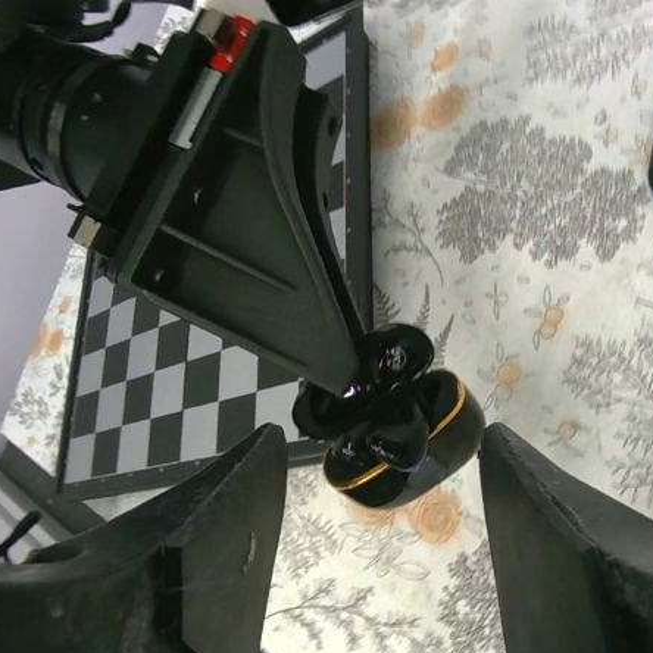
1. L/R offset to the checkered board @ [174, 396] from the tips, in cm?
15 left
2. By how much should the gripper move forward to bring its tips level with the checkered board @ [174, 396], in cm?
19
